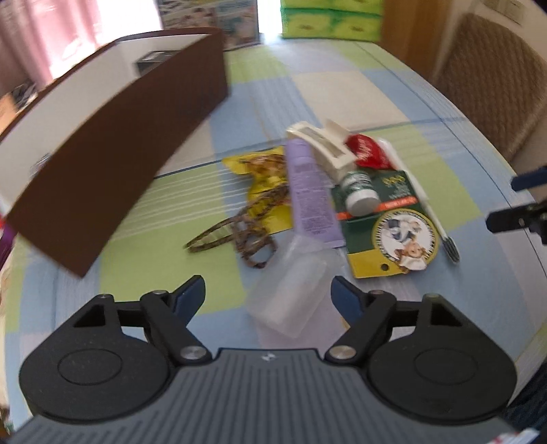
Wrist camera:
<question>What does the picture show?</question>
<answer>A black gripper is over a table with a small pile of assorted items, near an open box.</answer>
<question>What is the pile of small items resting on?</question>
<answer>a table with a patterned cover</answer>
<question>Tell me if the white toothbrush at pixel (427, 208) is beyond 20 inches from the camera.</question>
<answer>no</answer>
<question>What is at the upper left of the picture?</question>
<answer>an open brown box with a white inside</answer>
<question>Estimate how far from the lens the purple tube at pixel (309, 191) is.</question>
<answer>~9.1 inches</answer>
